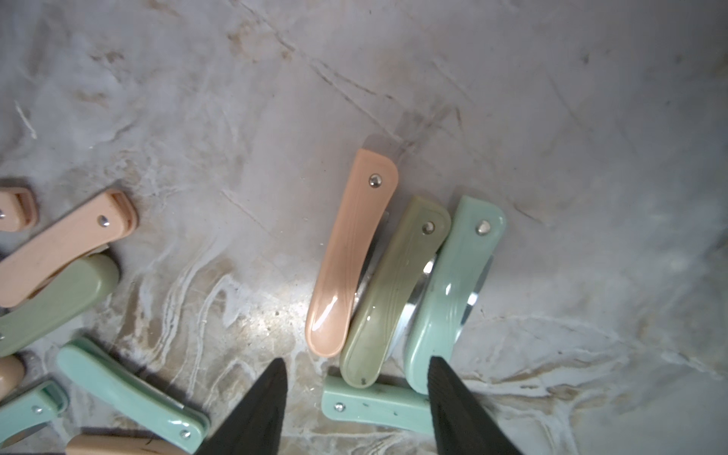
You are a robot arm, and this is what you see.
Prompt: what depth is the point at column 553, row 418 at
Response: 0.140 metres

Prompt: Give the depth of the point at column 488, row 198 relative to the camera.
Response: 0.118 metres

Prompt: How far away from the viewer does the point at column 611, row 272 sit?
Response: 0.121 metres

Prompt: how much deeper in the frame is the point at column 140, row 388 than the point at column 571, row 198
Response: 0.036 metres

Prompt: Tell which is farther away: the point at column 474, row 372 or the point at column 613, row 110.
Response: The point at column 474, row 372

